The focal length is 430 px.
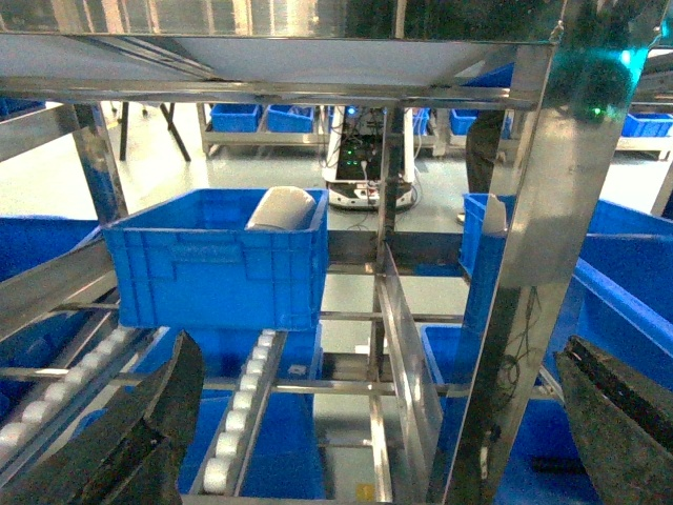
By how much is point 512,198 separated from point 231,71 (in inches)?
9.91

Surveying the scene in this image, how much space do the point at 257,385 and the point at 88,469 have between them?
0.50 metres

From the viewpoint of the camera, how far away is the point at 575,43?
16.7 centimetres

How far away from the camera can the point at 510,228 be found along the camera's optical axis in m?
0.21

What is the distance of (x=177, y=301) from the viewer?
25.25 inches

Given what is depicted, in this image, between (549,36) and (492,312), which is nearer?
(549,36)

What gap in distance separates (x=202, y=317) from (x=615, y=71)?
60.5cm

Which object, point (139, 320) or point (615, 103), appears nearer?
point (615, 103)

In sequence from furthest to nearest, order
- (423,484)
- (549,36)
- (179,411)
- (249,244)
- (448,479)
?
1. (249,244)
2. (423,484)
3. (448,479)
4. (549,36)
5. (179,411)

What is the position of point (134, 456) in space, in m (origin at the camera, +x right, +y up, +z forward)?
(-0.036, -0.033, 0.070)

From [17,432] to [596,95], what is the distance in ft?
1.91

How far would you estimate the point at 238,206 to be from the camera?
3.252 feet

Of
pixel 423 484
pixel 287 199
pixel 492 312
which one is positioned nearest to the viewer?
pixel 492 312

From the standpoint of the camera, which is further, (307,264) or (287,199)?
(287,199)

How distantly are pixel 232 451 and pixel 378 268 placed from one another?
0.60 meters

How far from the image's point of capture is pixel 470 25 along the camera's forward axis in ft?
0.55

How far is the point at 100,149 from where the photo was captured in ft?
2.99

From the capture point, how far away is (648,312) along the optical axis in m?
0.37

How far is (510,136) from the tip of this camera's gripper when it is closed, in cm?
14.9

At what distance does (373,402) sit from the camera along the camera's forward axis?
1.15 m

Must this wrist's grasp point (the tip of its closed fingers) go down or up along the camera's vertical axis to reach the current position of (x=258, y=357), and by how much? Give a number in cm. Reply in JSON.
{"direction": "down", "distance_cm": 11.7}

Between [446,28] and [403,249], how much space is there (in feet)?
2.82

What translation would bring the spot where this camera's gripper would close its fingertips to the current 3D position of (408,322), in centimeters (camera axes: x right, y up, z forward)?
(9.0, -7.7, 56.6)

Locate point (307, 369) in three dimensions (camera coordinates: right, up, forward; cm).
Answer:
(-7.1, -20.5, 77.9)

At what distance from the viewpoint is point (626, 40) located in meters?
0.17

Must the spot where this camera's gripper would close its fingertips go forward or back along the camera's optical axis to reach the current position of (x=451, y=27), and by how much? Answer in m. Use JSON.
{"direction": "forward", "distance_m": 0.068}

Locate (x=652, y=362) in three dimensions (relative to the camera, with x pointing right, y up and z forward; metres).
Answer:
(0.267, -0.090, 0.364)
